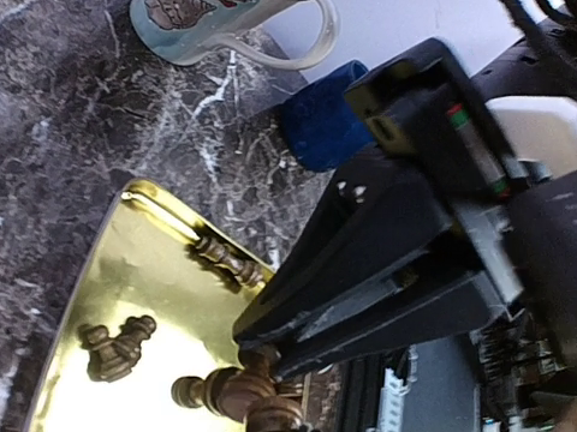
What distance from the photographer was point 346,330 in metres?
0.119

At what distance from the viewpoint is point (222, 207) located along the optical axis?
0.284 meters

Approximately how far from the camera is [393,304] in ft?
0.378

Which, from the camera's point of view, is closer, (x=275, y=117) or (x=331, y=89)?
(x=331, y=89)

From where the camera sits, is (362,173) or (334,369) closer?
(362,173)

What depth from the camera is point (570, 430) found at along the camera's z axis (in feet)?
2.349

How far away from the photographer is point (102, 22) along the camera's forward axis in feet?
0.784

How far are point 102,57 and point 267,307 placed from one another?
0.202 metres

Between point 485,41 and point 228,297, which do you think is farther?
point 485,41

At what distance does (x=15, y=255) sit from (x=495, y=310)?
19.1 centimetres

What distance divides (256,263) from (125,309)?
0.324 feet

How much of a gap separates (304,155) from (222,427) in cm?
25.0

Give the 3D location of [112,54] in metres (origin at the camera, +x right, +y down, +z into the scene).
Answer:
(-0.114, -0.107, 0.239)

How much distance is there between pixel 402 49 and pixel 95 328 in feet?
1.570

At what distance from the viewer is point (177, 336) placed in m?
0.216

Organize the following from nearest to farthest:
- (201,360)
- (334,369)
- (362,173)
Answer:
1. (362,173)
2. (201,360)
3. (334,369)

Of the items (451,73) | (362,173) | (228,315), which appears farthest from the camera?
(228,315)

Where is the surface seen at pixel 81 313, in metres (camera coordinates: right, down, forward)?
(-0.098, 0.046, 0.174)

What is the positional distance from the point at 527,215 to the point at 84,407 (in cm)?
18.6

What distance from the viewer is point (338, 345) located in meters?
0.120

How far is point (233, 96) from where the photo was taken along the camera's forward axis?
0.336 metres

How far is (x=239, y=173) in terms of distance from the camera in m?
0.311

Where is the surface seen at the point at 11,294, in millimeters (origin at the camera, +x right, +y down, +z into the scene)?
(-121, 34, 150)
